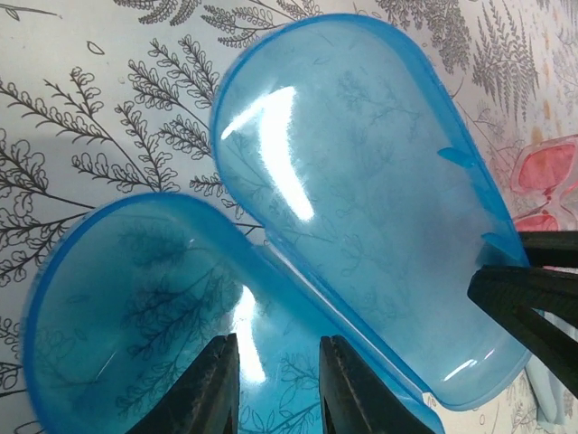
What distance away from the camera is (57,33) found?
8.8cm

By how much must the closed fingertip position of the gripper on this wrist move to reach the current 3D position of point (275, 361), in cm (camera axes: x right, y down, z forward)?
(-0.2, 1.2, 3.1)

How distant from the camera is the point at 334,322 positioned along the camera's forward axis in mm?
148

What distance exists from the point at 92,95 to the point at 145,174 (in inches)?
0.89

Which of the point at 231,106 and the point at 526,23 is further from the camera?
the point at 526,23

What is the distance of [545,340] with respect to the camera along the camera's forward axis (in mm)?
141

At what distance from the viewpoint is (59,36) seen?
0.290 ft

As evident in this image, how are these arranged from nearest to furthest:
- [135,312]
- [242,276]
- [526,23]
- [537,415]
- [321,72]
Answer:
[135,312]
[242,276]
[321,72]
[537,415]
[526,23]

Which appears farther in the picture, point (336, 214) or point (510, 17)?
point (510, 17)

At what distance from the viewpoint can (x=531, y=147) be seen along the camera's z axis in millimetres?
307

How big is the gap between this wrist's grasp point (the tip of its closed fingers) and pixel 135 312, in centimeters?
3.7

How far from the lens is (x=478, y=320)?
0.194 meters

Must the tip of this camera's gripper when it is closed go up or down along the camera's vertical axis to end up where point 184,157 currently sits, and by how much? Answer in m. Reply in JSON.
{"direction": "up", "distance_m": 0.051}

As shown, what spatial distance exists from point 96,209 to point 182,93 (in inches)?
1.63

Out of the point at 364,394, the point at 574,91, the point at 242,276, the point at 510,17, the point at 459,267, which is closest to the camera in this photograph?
the point at 364,394

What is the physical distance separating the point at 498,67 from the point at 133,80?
0.288 m

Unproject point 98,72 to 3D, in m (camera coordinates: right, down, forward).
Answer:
(-0.047, -0.036, 0.094)

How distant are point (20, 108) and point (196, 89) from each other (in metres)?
0.047

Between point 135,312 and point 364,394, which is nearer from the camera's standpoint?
point 364,394

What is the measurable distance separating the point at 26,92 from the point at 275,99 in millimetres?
76

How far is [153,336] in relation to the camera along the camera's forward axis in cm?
9.9

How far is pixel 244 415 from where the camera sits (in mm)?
116

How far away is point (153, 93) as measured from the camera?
10.4 centimetres

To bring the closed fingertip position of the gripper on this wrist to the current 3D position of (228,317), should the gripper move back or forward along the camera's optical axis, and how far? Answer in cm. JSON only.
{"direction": "forward", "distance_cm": 2.0}

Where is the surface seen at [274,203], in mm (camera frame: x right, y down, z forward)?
(-5, -4, 131)

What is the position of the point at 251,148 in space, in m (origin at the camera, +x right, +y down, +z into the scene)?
(-0.012, -0.022, 0.126)

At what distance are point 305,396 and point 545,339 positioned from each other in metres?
0.087
